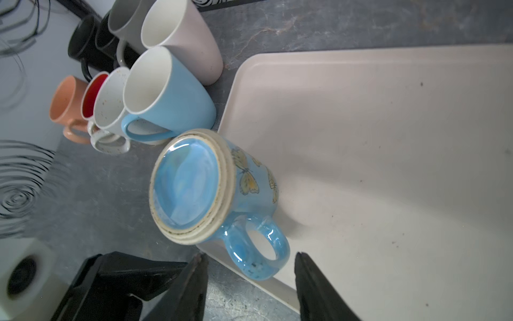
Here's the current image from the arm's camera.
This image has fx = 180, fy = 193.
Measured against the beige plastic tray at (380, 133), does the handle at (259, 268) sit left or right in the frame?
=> left
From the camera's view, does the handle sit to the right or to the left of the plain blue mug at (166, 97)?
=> right
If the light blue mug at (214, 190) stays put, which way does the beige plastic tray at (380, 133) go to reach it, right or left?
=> left
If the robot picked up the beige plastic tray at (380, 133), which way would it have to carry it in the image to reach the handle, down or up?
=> down
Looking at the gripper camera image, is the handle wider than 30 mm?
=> Yep.
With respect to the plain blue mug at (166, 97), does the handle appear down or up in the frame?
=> down
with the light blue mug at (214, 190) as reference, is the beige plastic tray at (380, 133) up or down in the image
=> up
